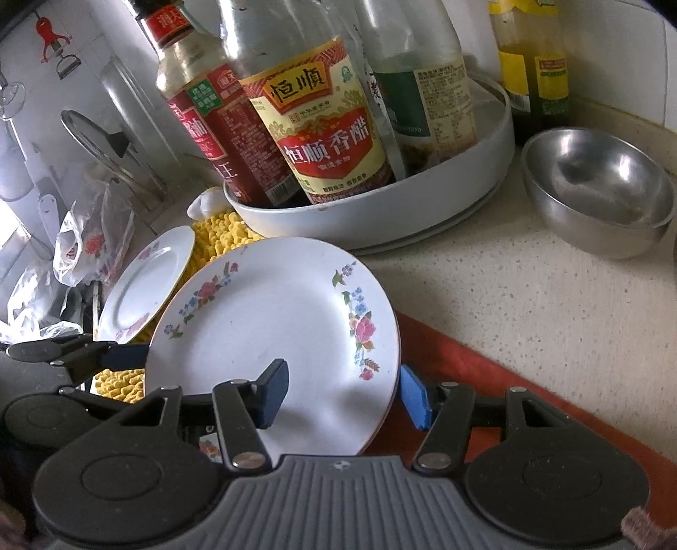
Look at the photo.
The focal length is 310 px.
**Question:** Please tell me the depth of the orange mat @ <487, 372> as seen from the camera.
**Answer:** About 5.9 inches

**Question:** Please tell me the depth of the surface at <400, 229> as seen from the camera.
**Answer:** About 8.3 inches

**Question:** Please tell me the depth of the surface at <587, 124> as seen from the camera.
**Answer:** About 8.6 inches

